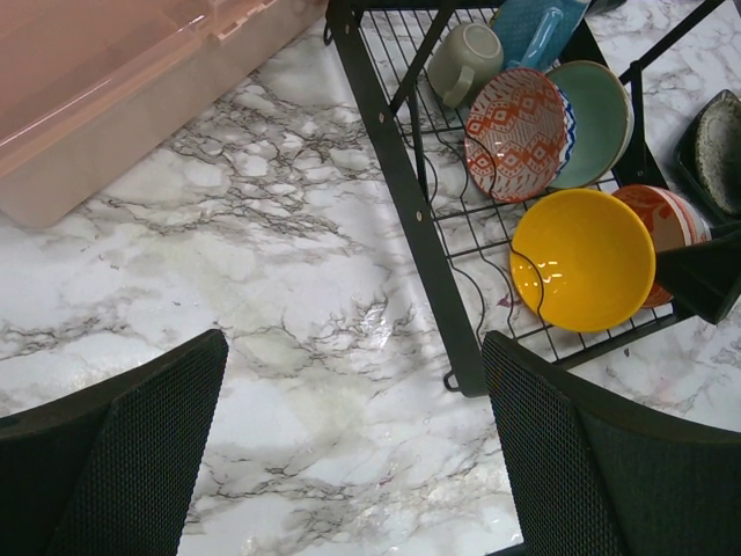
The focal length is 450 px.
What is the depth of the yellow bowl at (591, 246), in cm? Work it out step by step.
True span ≈ 12.4 cm
Edges: (511, 261), (654, 261)
Apparent span = 654 - 511 = 143 px
Depth = focal length · true span / apparent span = 450 · 12.4 / 143 = 39.0 cm
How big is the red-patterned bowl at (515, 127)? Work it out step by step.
True span ≈ 11.8 cm
Edges: (515, 68), (515, 202)
Apparent span = 202 - 68 = 134 px
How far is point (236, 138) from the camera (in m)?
0.407
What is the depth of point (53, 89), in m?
0.245
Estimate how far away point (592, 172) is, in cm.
42.7
